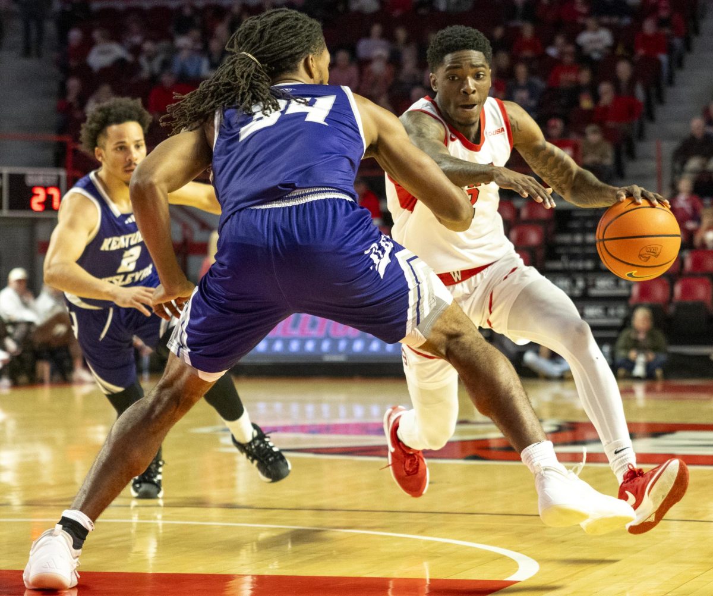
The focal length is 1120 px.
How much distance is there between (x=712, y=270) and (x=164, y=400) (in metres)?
11.3

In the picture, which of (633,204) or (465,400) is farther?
(465,400)

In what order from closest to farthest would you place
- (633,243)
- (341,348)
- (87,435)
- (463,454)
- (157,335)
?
(633,243), (157,335), (463,454), (87,435), (341,348)

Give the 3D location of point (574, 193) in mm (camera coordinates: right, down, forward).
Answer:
(943, -450, 4844)

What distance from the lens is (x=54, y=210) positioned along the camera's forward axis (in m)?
14.1

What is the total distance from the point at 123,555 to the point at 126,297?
1.22 metres

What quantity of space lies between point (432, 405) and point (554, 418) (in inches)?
171

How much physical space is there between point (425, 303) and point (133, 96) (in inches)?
624

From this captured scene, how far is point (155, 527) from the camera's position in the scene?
4.73m

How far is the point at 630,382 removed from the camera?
43.1 feet

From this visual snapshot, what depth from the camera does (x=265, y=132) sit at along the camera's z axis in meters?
3.51

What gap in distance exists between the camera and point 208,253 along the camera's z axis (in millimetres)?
15531

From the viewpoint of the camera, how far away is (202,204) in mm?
5492

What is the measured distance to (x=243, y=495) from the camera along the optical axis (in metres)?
5.59

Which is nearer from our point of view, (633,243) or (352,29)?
(633,243)

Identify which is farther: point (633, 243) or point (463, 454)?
point (463, 454)

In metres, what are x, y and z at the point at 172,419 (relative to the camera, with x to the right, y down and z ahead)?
(-0.60, 0.40, 3.69)

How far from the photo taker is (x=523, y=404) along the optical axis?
11.5 feet

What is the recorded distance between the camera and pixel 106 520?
492 cm

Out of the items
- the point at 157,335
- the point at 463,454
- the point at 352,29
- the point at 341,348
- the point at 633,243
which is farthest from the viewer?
the point at 352,29

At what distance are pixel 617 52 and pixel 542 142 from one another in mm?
12831

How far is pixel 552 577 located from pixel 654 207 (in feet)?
5.18

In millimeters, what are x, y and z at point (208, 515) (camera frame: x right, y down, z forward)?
(-665, 974, 5027)
